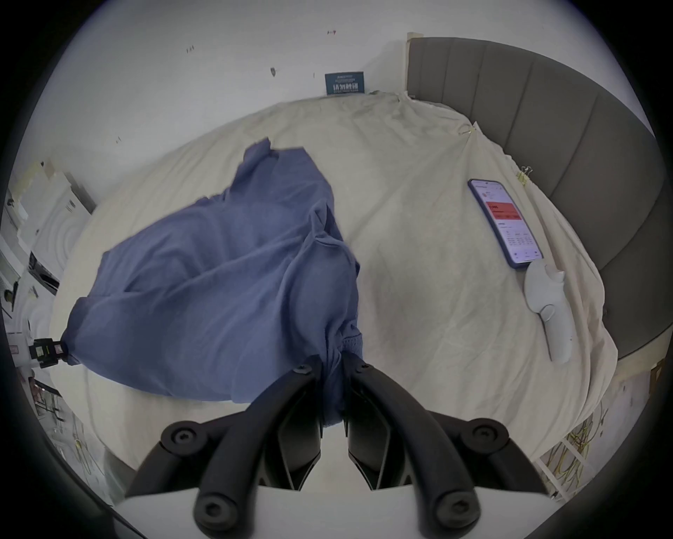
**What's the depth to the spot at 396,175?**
Roughly 0.282m.

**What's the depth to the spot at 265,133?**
Roughly 0.449m.

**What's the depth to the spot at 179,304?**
Roughly 0.201m.

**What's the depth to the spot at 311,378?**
Roughly 0.080m.

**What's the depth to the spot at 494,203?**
Roughly 0.236m.

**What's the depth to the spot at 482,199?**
Roughly 0.242m.

